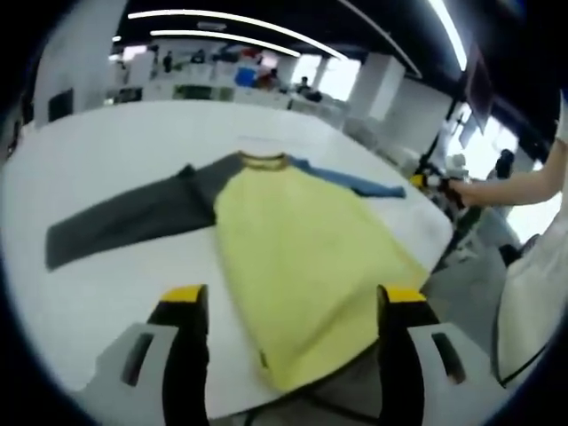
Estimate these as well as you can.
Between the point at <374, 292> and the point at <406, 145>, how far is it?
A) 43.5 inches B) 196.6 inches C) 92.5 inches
B
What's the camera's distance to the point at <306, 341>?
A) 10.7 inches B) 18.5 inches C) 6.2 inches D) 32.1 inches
C
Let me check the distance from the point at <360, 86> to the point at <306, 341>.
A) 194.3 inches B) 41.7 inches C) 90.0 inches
A
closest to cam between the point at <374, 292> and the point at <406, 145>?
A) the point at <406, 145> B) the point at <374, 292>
B
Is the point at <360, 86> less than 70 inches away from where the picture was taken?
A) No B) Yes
A
